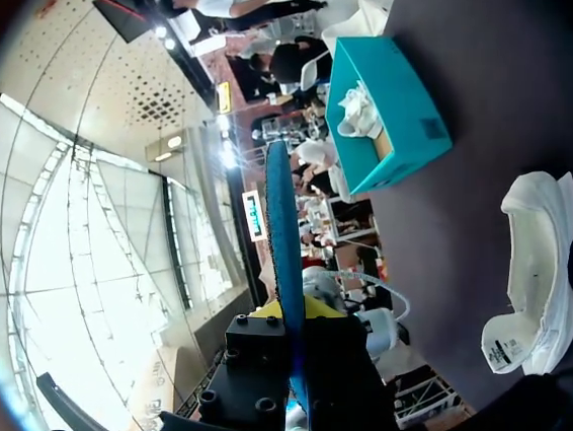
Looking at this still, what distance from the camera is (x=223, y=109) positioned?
5504mm

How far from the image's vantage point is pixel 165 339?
13.254ft

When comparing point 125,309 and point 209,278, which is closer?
point 125,309

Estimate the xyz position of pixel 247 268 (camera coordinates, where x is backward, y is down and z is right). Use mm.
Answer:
(-7283, 1849, -1382)

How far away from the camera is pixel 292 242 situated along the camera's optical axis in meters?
0.080

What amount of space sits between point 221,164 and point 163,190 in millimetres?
2086

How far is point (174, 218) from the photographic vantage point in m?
6.009

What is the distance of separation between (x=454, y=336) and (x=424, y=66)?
2.063 ft

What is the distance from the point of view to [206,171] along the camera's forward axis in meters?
6.324

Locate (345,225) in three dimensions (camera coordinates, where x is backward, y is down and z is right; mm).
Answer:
(-2796, 136, 796)

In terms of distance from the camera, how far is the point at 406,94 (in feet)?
0.996

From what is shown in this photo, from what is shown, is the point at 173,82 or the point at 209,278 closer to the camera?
the point at 173,82

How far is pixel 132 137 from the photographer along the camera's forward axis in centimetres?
467.1

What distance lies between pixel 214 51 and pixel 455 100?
6.977m

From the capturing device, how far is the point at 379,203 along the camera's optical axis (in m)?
0.788

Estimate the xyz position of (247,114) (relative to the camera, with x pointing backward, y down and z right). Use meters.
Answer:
(-5.878, -3.058, -1.206)

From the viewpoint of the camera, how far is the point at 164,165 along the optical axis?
5.596 meters

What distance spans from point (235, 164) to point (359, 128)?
6689 mm

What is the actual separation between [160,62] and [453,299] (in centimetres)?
708.0

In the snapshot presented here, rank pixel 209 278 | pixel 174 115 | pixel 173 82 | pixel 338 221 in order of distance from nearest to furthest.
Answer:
pixel 338 221 → pixel 173 82 → pixel 174 115 → pixel 209 278

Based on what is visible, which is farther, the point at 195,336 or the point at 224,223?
the point at 224,223

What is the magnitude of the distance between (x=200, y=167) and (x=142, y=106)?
2.770m

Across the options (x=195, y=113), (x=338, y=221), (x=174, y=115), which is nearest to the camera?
(x=338, y=221)
